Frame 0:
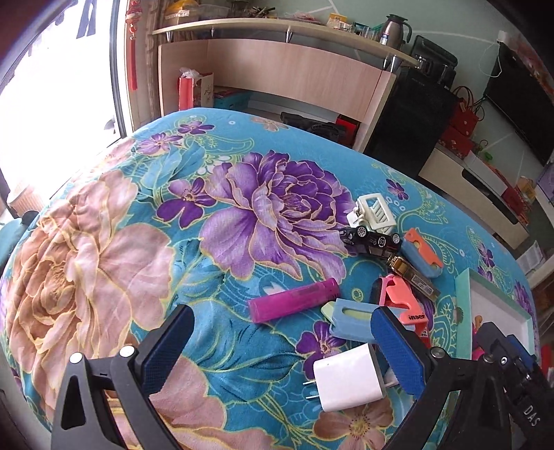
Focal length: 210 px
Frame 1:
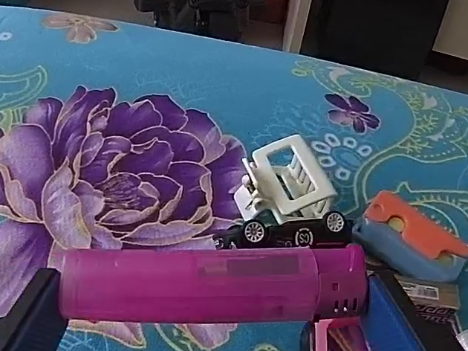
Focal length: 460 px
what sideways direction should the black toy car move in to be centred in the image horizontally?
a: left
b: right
a: left
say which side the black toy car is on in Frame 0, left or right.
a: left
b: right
b: right
